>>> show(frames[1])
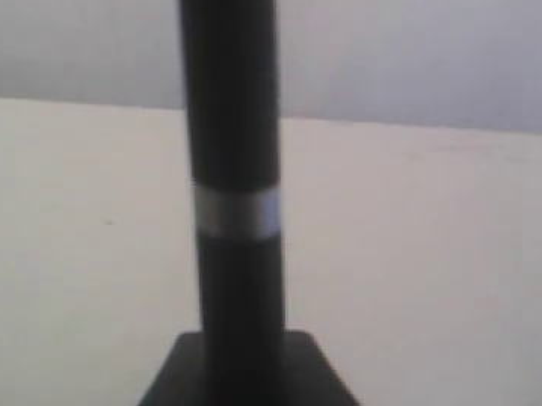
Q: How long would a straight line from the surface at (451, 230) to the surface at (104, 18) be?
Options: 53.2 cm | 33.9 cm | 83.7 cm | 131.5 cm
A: 33.9 cm
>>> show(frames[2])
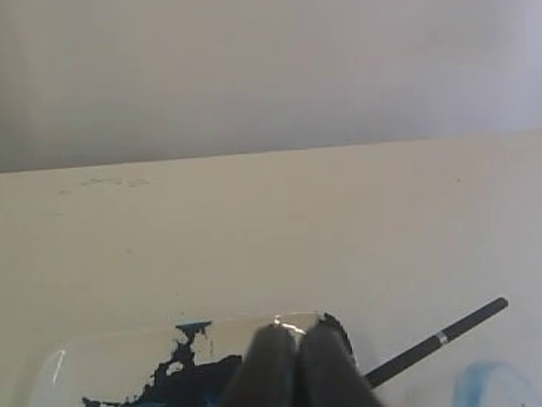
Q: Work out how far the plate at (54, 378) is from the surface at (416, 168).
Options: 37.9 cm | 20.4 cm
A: 37.9 cm
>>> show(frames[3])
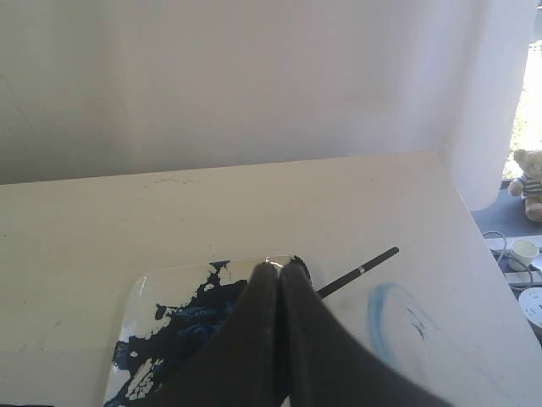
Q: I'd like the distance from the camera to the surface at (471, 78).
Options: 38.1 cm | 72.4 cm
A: 72.4 cm
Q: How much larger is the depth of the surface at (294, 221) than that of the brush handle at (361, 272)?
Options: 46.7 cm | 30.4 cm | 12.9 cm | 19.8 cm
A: 12.9 cm
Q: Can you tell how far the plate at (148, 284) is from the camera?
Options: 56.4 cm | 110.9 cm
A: 56.4 cm
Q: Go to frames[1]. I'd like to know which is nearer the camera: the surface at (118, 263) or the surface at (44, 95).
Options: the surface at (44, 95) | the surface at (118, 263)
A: the surface at (118, 263)
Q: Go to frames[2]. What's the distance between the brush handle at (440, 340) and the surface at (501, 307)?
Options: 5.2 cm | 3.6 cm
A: 5.2 cm
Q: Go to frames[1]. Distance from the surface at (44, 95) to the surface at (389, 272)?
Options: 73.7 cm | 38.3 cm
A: 38.3 cm
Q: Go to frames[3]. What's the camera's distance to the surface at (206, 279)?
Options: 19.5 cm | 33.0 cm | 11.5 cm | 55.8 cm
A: 55.8 cm
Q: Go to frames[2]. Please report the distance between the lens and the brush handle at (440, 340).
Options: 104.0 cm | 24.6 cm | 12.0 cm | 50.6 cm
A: 50.6 cm
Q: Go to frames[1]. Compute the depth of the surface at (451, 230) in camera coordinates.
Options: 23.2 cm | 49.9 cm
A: 49.9 cm
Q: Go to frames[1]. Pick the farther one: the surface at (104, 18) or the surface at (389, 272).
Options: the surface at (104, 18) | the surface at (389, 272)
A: the surface at (104, 18)
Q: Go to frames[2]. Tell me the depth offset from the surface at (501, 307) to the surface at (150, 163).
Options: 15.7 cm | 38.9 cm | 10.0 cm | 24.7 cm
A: 24.7 cm
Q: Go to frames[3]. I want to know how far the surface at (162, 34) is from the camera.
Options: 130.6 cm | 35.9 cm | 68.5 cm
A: 68.5 cm
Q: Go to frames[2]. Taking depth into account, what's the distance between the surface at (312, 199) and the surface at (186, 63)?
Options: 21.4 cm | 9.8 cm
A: 21.4 cm
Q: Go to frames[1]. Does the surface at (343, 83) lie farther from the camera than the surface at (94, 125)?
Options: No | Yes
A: Yes
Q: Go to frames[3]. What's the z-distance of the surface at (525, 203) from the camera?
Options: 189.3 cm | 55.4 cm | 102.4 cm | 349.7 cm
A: 189.3 cm
